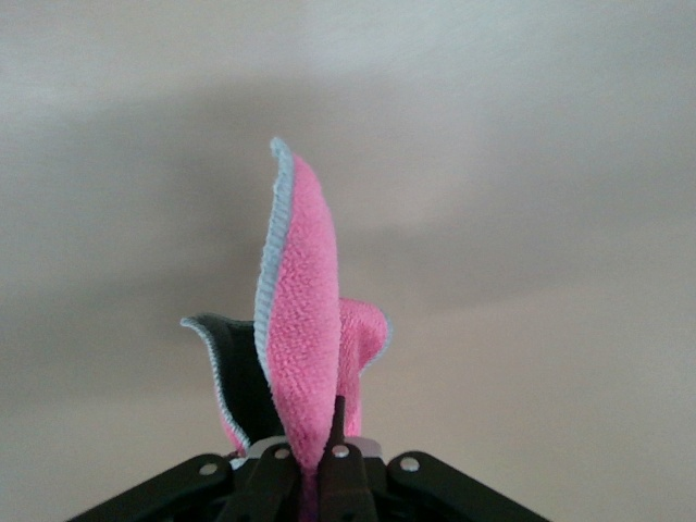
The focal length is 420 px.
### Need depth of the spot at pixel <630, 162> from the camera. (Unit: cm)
Looks like 32.7cm.

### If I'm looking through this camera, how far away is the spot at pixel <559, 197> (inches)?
Close to 13.3in.

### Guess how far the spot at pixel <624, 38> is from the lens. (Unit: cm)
About 29.0cm from the camera.

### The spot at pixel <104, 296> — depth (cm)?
It's about 36.6cm away.

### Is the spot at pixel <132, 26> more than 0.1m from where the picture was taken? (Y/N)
Y

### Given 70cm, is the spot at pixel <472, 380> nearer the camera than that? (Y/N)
Y

